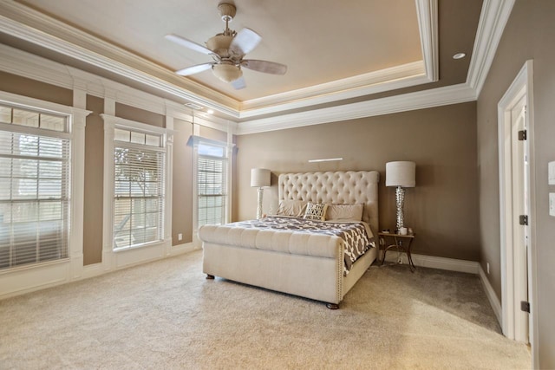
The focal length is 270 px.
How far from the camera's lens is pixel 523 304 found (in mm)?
2197

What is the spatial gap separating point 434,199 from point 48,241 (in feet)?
18.3

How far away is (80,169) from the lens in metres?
3.72

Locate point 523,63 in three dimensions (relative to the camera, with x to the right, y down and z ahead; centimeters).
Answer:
(166, -82, 180)

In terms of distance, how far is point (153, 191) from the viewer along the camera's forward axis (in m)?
4.71

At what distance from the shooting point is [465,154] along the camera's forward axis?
4102 mm

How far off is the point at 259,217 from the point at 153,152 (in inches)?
95.6

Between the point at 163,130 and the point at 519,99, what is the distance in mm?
4794

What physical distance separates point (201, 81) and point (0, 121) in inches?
106

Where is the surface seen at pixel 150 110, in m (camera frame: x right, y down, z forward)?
(-2.20, -1.29, 4.64)

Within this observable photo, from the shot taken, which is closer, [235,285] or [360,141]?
[235,285]

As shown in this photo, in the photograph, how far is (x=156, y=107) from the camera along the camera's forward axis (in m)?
4.72

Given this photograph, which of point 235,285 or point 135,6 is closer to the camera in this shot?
point 135,6

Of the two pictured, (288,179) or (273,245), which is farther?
(288,179)

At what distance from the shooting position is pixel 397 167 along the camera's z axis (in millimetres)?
4117

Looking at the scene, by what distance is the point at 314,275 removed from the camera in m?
2.94

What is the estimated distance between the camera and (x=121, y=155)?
4266 mm

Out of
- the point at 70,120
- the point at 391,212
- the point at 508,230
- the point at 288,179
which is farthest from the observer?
the point at 288,179

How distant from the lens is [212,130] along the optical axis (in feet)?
19.3

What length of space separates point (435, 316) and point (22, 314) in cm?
413

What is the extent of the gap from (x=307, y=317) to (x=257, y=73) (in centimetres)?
360

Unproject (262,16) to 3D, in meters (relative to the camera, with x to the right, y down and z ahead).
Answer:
(-0.16, -1.83, 2.89)

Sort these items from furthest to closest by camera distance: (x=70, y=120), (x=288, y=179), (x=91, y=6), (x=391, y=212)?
1. (x=288, y=179)
2. (x=391, y=212)
3. (x=70, y=120)
4. (x=91, y=6)
